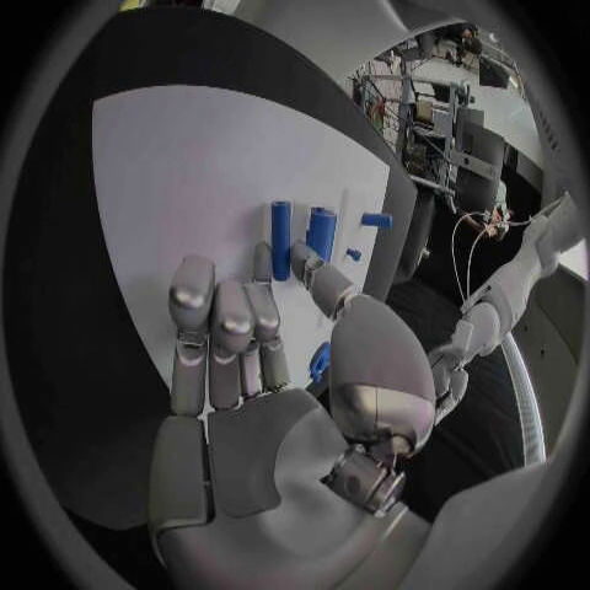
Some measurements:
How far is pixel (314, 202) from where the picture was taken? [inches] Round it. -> 6 inches
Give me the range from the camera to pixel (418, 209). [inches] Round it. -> 41 inches
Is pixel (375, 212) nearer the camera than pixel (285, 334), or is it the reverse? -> Pixel (285, 334)
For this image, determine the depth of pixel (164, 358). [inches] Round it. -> 4 inches
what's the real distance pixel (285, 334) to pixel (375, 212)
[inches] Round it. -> 9 inches
